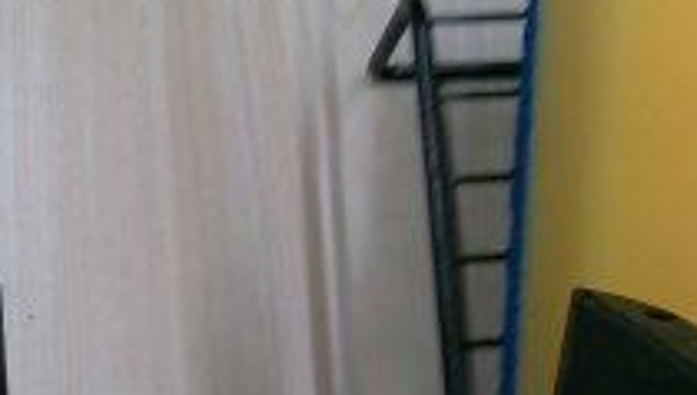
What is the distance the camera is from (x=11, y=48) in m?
0.179

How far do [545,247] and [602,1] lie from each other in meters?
0.044

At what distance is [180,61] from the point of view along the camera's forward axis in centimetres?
18.8

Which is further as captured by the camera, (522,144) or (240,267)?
(240,267)

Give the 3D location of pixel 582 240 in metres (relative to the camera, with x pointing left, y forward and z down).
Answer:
(-0.040, 0.135, 0.008)

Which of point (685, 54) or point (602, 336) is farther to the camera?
point (685, 54)

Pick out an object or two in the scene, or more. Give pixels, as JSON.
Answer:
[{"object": "wire basket", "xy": [446, 204]}]

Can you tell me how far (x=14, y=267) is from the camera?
0.553ft

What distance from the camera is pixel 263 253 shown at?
0.601 ft

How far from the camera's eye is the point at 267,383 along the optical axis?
17.7cm

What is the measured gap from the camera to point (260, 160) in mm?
188

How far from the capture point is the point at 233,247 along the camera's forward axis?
182mm

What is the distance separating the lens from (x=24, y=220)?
17.1 centimetres

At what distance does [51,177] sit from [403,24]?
3.81 inches

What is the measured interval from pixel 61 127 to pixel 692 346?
14.9 cm

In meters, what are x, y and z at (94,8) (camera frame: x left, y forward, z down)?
(0.067, 0.186, -0.050)

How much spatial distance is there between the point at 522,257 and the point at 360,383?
0.186 feet

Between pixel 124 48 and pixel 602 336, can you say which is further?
pixel 124 48
